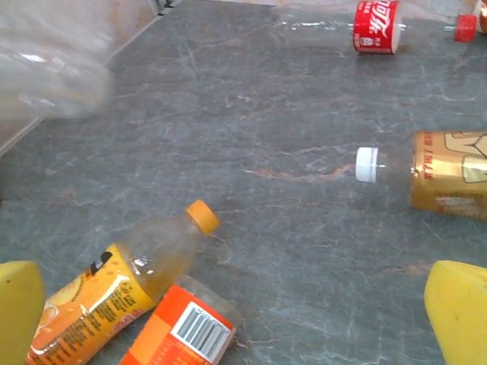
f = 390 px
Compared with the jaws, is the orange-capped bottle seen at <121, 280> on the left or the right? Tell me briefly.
It's left for the orange-capped bottle seen at <121, 280>.
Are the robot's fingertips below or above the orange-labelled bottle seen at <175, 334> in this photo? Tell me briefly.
In the photo, the robot's fingertips are above the orange-labelled bottle seen at <175, 334>.
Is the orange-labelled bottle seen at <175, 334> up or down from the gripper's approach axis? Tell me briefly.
Move the gripper down.
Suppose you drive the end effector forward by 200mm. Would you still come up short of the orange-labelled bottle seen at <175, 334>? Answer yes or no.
No.
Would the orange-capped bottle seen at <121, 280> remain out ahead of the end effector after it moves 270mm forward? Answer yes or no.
No.
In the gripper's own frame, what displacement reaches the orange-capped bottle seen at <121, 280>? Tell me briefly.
Move 86mm to the left, 156mm down and 146mm forward.
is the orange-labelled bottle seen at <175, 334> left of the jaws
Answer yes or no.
Yes.
